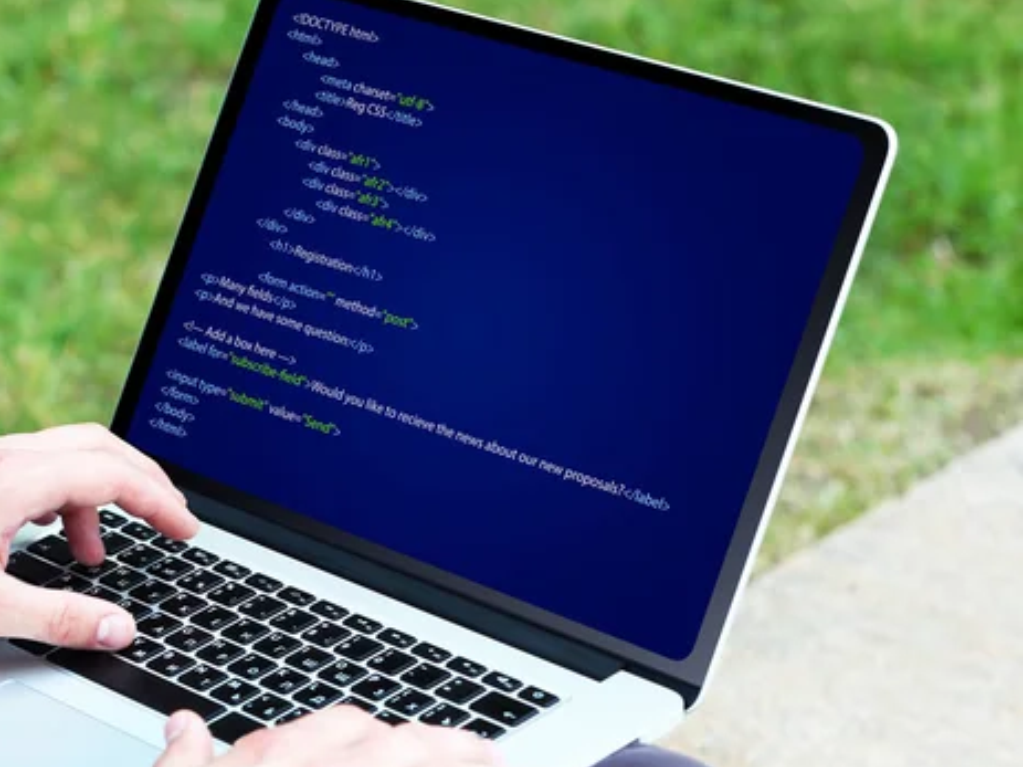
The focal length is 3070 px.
<question>Find the distance between the laptop seen at (412,421) and the camera. [feet]</question>
<answer>4.5</answer>
<question>Give me the range from the camera to the screen bezel. [feet]</question>
<answer>4.5</answer>
